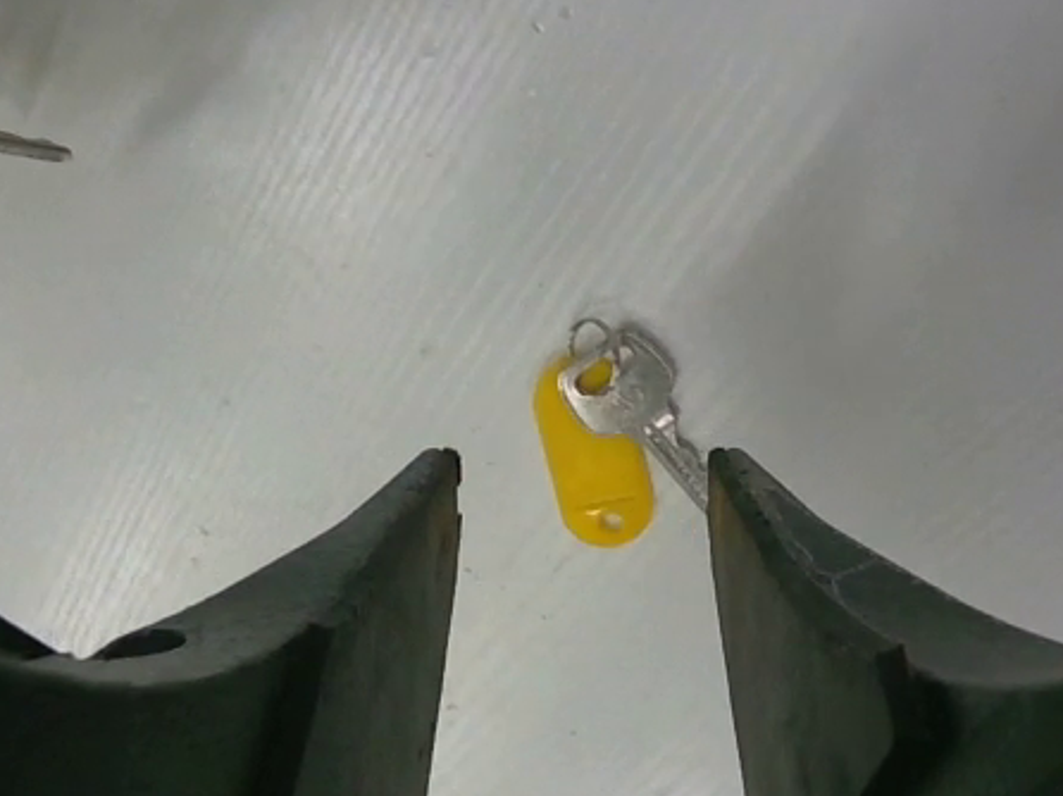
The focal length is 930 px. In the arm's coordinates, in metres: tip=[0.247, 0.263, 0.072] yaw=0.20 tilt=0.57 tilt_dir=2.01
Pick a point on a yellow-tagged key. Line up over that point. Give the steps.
Yellow-tagged key: pixel (601, 444)
Spot straight below the gripper: (630, 340)
Error right in the image: about -0.006 m
Error up in the image: about -0.026 m
Image right, in the arm's axes = (cos(yaw), sin(yaw)) = (cos(0.20), sin(0.20)) = (0.980, 0.199)
Image up, in the arm's axes = (-sin(yaw), cos(yaw)) = (-0.199, 0.980)
Move = error right * image right + error up * image up = -0.006 * (0.980, 0.199) + (-0.026) * (-0.199, 0.980) = (-0.001, -0.027) m
Goal = tip + move = (0.247, 0.263) + (-0.001, -0.027) = (0.246, 0.236) m
Distance to move = sqrt((-0.001)^2 + (-0.027)^2) = 0.027 m
Lined up before moving (within 0.02 m)? 0.027 >= 0.02, so no
